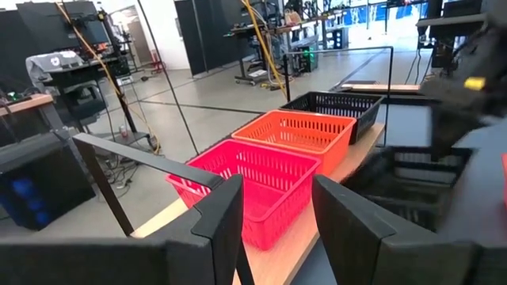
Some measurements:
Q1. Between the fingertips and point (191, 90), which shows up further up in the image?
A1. point (191, 90)

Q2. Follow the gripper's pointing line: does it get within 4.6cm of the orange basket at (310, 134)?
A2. nope

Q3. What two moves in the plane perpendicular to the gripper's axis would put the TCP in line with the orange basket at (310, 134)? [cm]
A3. 8.3cm right, then 7.6cm down

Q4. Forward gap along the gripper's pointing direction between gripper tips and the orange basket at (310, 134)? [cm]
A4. approximately 32.0cm

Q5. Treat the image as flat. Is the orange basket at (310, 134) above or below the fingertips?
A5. above

